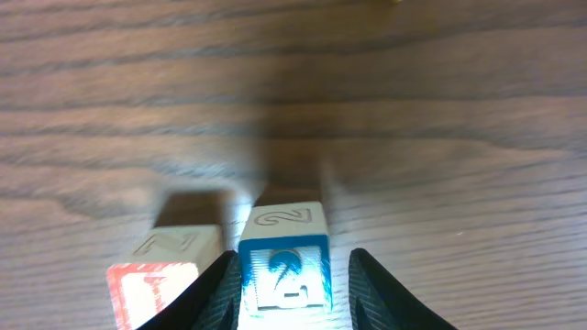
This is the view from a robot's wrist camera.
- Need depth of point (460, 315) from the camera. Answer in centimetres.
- About 13.3 cm.
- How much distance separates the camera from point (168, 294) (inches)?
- About 3.9 in.
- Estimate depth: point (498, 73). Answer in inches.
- About 4.4 in.
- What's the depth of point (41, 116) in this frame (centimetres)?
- About 11.8 cm.
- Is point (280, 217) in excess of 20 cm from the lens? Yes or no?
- No.
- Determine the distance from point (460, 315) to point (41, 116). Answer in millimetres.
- About 198 mm.
